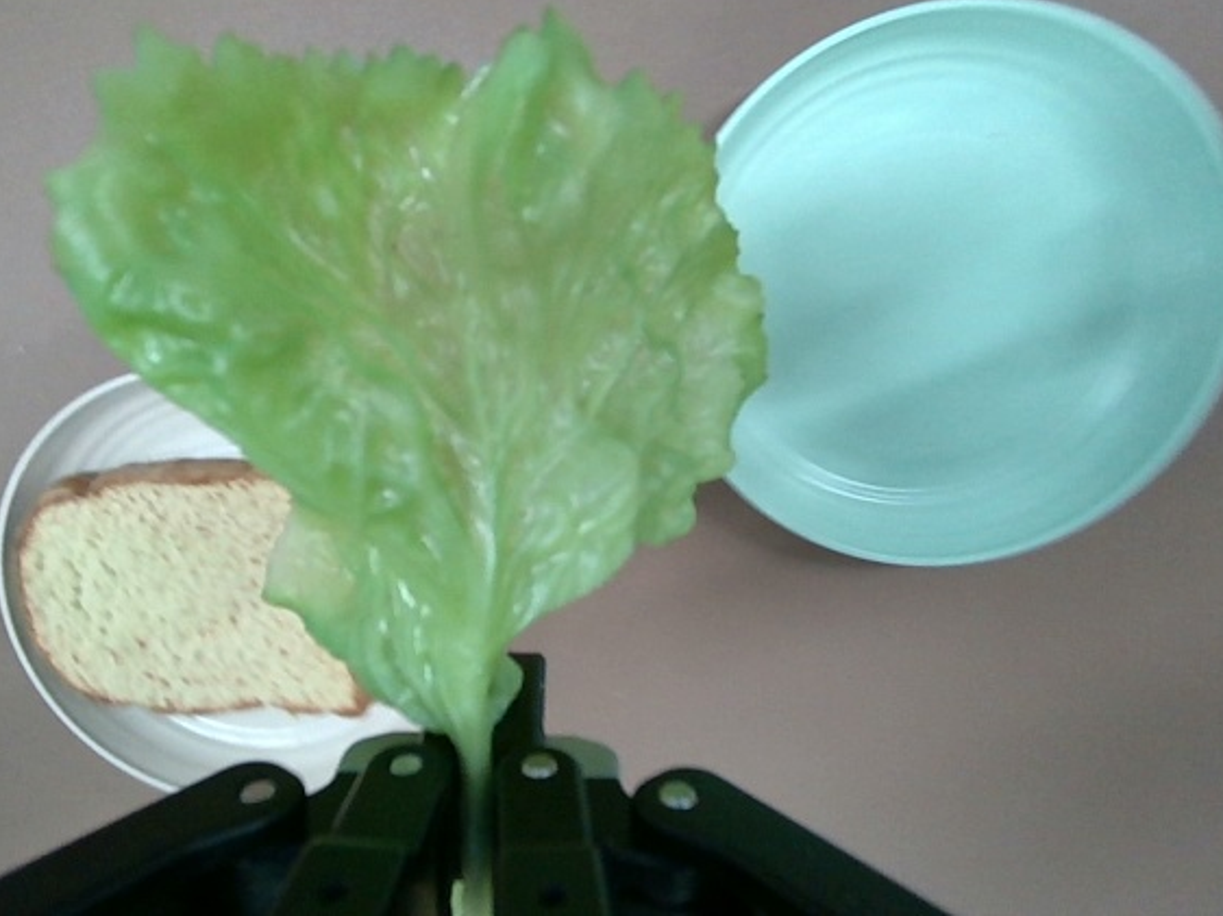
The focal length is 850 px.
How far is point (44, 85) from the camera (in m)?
0.330
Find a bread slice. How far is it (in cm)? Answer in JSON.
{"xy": [140, 558], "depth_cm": 33.6}
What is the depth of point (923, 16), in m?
0.274
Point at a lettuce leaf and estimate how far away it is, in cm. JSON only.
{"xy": [453, 296], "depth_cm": 13.0}
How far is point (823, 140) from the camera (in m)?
0.302
